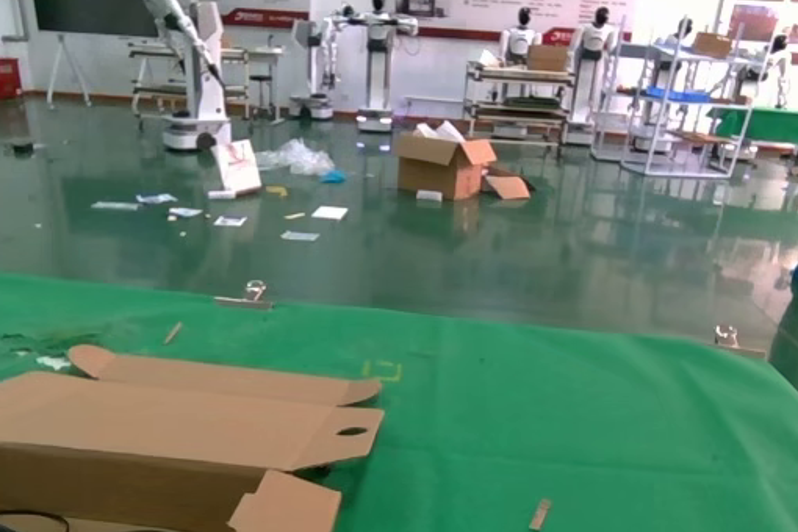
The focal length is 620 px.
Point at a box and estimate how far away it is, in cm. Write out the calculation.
Position in the image: (440, 166)
Edges: (399, 163), (480, 170)
Span in the image = √((480 - 399)² + (170 - 163)²) = 81 px
True span ≈ 55.2 cm
Depth = focal length × true span / span in the image = 620 × 55.2 / 81 = 422.5 cm
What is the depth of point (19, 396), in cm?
48.4
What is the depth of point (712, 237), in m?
3.698
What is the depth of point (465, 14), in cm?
544.6
